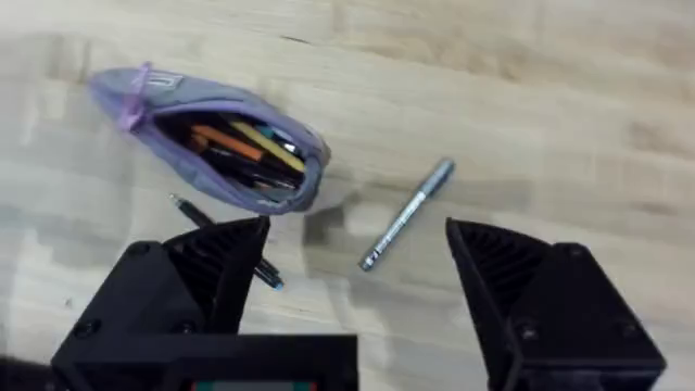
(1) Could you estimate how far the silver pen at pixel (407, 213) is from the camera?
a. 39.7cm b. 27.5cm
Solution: a
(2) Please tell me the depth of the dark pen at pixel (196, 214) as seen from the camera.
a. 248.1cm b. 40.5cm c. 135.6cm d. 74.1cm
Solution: b
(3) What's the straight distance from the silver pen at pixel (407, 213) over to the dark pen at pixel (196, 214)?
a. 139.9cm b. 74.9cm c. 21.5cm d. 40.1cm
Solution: c
